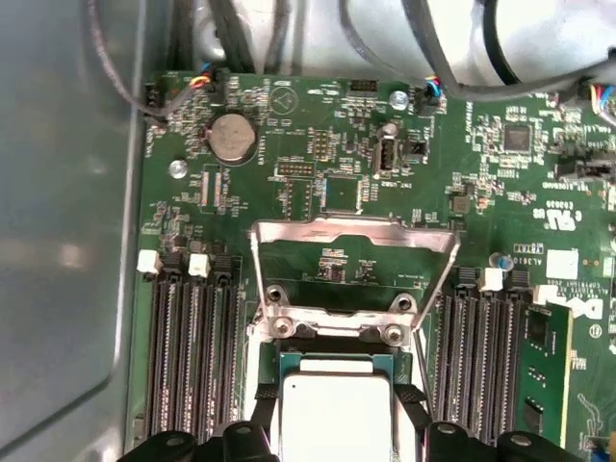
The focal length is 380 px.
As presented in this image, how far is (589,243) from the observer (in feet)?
0.531

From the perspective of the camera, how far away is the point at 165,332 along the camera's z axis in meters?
0.164

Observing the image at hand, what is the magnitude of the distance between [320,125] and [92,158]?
9.1 centimetres

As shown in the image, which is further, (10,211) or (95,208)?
(95,208)

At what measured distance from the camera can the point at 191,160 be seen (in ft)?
0.552

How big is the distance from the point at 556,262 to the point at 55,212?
19.3cm

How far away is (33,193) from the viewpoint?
4.34 inches

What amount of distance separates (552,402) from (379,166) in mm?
107

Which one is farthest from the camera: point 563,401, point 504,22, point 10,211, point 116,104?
point 504,22

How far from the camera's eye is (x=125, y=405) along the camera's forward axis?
6.60 inches

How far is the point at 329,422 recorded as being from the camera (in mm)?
140

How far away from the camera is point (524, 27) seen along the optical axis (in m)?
0.178

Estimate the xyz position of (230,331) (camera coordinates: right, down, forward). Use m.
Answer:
(-0.034, 0.041, 0.164)

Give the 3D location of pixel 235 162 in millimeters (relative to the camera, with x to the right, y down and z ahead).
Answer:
(-31, -32, 164)

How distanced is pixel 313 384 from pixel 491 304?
81 millimetres

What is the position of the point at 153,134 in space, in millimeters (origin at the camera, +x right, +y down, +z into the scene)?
(-69, -45, 169)

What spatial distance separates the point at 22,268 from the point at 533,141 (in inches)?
7.67

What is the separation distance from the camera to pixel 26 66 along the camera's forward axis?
105mm

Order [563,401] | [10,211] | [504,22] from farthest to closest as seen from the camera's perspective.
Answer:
[504,22], [563,401], [10,211]

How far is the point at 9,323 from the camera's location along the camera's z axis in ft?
0.342

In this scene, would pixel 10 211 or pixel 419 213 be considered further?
pixel 419 213

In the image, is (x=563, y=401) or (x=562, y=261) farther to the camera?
(x=562, y=261)

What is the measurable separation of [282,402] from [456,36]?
0.591 feet
